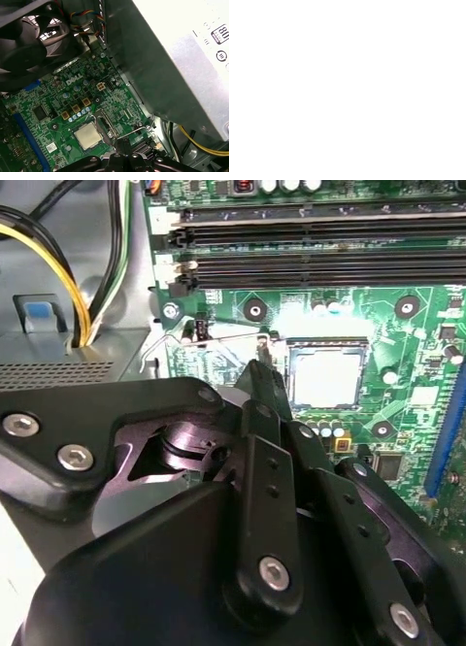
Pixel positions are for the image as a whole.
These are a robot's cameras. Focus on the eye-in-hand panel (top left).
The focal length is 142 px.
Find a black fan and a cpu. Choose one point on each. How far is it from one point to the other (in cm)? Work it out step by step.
Black fan: at (32, 39), depth ≈ 11.4 cm
Cpu: at (87, 135), depth ≈ 20.7 cm
Difference in the image plane ≈ 11.3 cm
Depth difference = 20.7 - 11.4 = 9.3 cm
Total distance = √(difference in the image plane² + depth difference²) = √(11.3² + 9.3²) = 14.6 cm
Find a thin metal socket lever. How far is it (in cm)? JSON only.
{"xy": [133, 131], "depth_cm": 21.4}
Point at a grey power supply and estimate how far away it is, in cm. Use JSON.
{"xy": [171, 71], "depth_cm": 8.8}
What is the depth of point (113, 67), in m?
0.223
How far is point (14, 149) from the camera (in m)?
0.168
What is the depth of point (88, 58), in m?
0.221
